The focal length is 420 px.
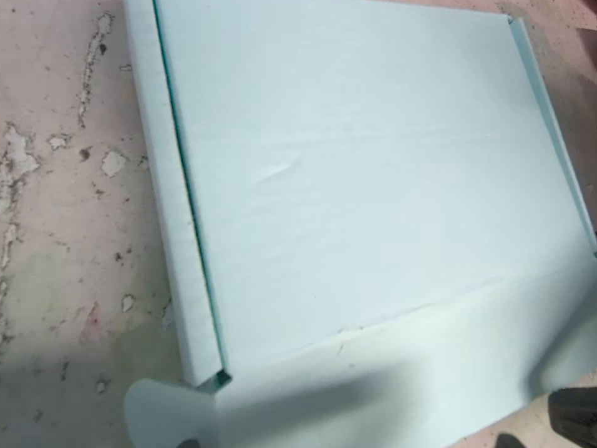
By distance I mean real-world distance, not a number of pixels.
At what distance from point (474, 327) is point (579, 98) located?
7.88 inches

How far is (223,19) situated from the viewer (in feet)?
0.42

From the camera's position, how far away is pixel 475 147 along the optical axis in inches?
5.86

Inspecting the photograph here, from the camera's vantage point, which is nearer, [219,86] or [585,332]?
[219,86]

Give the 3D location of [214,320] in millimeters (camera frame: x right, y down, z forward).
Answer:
(-20, 22, 105)

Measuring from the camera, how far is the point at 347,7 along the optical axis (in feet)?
0.48

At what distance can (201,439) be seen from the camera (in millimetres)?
105

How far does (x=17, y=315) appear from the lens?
0.13 m

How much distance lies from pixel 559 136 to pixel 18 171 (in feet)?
0.64

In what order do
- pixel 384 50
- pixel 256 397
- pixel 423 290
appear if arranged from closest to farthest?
pixel 256 397, pixel 423 290, pixel 384 50

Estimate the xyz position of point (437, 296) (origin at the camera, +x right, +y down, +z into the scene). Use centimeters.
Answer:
(4.3, 2.1, 12.6)

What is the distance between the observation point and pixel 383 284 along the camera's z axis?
0.12 metres

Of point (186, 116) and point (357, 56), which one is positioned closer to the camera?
point (186, 116)

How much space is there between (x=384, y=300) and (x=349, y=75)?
2.76 inches

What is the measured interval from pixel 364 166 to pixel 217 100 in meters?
0.05

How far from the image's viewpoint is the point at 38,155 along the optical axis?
0.460ft

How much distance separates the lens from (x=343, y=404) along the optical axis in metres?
0.11

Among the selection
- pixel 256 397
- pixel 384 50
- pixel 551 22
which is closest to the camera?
pixel 256 397

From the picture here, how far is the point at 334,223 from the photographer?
121 mm

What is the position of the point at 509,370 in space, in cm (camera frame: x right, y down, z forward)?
(7.1, 4.6, 13.4)

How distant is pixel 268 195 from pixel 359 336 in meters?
0.04

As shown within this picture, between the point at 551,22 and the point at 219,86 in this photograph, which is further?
the point at 551,22
